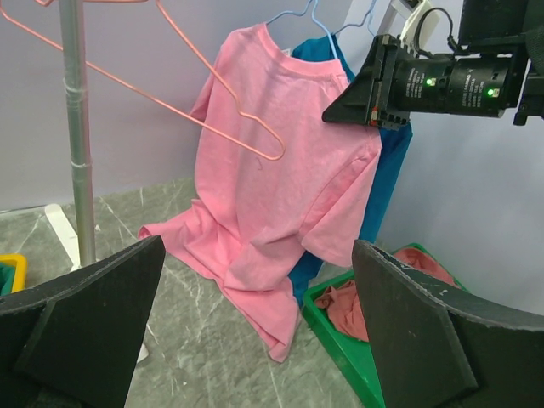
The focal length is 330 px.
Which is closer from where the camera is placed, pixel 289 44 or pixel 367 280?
pixel 367 280

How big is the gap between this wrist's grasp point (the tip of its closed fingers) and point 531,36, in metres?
0.309

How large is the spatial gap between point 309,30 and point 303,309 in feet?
2.130

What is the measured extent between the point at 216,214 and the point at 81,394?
0.630 meters

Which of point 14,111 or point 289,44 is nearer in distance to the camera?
point 14,111

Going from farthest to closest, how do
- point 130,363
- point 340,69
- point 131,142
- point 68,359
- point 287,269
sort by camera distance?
1. point 131,142
2. point 287,269
3. point 340,69
4. point 130,363
5. point 68,359

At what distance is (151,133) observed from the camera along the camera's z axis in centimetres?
73.0

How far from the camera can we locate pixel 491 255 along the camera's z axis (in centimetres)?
70.0

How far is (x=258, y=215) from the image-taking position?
2.051 feet

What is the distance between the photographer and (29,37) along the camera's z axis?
505 mm

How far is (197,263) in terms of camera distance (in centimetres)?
66.5

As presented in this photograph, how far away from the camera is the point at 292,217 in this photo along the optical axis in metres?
0.530

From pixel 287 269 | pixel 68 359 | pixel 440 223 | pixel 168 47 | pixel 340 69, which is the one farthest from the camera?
pixel 440 223

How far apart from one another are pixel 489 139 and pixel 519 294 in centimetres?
32.5

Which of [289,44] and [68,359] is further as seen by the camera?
[289,44]

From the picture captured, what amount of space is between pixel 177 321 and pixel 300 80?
44.3 centimetres

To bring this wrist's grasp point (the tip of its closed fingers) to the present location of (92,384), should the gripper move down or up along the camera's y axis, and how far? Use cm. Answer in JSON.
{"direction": "down", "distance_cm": 3.2}

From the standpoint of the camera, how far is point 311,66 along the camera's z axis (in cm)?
47.1

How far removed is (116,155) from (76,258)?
0.239m

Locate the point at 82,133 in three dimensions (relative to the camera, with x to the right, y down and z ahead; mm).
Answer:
(-226, -88, 396)

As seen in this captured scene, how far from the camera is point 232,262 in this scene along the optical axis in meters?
0.665

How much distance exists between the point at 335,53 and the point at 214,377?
1.997 feet

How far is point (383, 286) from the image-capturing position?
109mm

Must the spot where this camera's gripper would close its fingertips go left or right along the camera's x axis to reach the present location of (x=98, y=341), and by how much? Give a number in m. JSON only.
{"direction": "left", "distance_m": 0.044}

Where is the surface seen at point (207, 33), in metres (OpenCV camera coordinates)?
(-0.126, -0.344, 0.659)

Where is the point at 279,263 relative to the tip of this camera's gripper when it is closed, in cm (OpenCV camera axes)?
(2.1, 8.4, 43.7)

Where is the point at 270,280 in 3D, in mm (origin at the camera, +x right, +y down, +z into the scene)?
(0, 134, 598)
